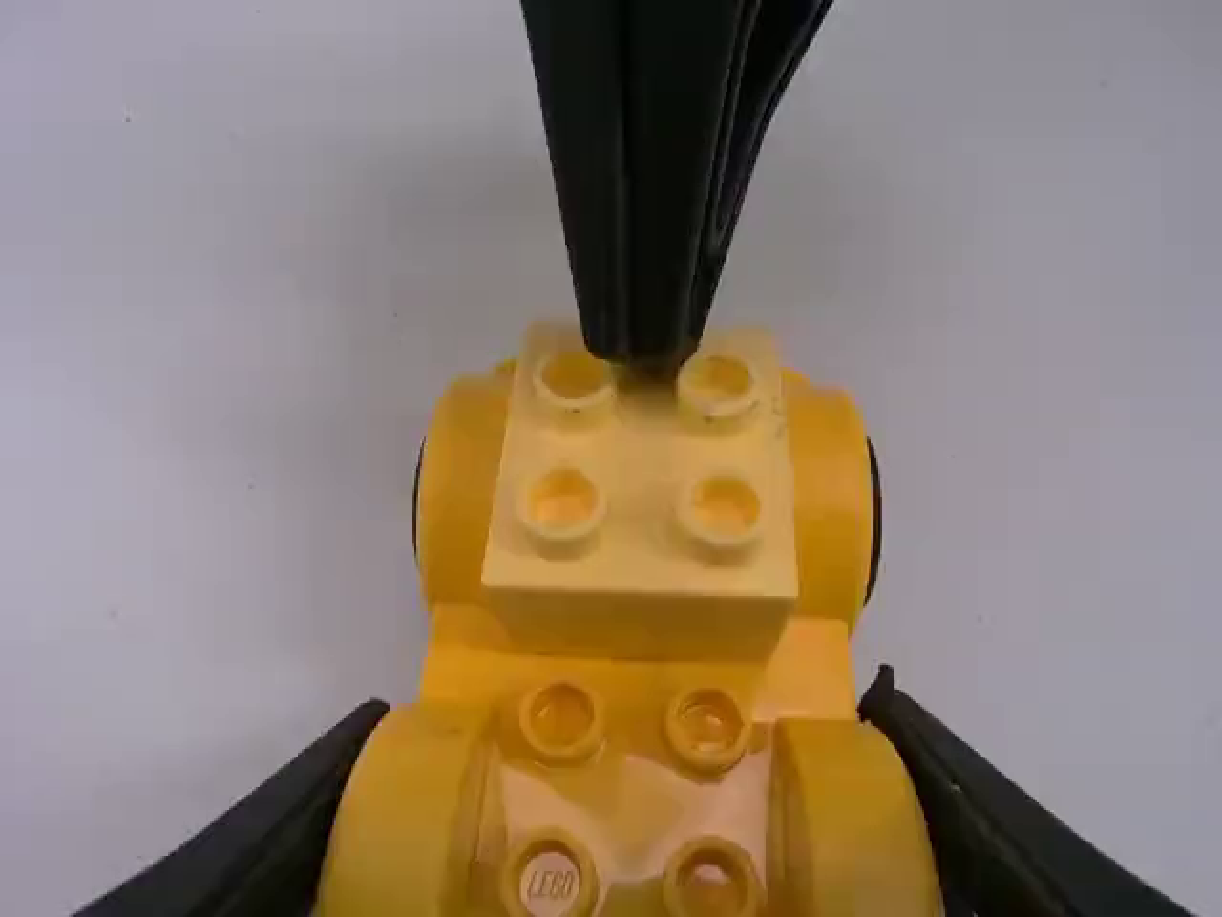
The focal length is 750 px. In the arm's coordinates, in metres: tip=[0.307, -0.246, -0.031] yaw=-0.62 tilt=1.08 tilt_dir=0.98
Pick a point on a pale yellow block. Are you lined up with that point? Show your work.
Pale yellow block: at (642, 554)
Spot straight below the gripper: (631, 736)
Offset right in the image ≈ 0.003 m
Offset up in the image ≈ 0.010 m
Image right, in the arm's axes = (cos(yaw), sin(yaw)) = (cos(-0.62), sin(-0.62)) = (0.814, -0.581)
Image up, in the arm's axes = (-sin(yaw), cos(yaw)) = (0.581, 0.814)
Move = offset right · image right + offset up · image up = 0.003 · (0.814, -0.581) + 0.010 · (0.581, 0.814) = (0.008, 0.006) m
Target = tip + move = (0.307, -0.246) + (0.008, 0.006) = (0.315, -0.240) m
Length of the move = √(0.008² + 0.006²) = 0.010 m
Lined up (within 0.02 m)? 0.010 < 0.02, so yes
